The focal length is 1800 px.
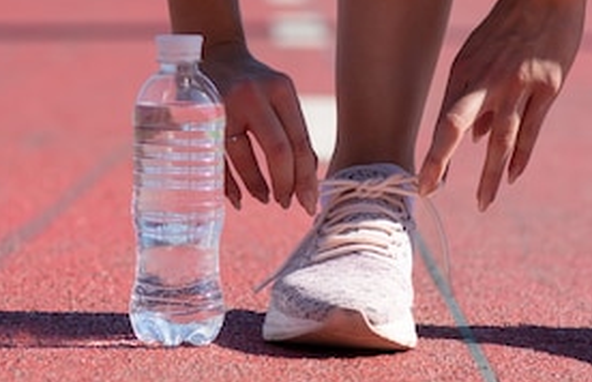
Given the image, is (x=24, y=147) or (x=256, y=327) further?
(x=24, y=147)

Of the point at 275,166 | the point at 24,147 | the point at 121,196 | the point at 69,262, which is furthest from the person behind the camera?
the point at 24,147

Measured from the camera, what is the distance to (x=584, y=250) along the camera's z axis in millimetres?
3859

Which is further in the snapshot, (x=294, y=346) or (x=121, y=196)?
(x=121, y=196)

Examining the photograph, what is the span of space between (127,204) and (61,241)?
1.57 feet

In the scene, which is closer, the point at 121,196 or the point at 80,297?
the point at 80,297

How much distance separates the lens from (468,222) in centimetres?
415

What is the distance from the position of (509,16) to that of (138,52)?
5568 millimetres

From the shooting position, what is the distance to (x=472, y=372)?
2.71 m

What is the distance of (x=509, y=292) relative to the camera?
337 cm

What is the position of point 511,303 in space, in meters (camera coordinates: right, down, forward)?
(0.39, 0.20, 3.27)

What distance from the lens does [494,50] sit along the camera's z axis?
2.77m

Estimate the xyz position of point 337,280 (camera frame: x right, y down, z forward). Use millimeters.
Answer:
(65, 138, 2797)

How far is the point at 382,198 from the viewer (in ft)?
9.70

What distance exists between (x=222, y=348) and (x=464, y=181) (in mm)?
2128

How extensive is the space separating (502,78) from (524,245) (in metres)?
1.20

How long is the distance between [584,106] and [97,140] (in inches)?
81.9

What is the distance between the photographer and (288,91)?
2743 mm

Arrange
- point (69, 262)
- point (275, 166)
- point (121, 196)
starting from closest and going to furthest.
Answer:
1. point (275, 166)
2. point (69, 262)
3. point (121, 196)

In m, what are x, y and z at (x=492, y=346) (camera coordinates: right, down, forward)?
(0.31, 0.25, 2.90)

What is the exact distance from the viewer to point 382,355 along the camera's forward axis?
2811mm

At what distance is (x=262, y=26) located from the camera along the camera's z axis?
32.2 ft

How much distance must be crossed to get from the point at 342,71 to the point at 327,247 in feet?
1.09
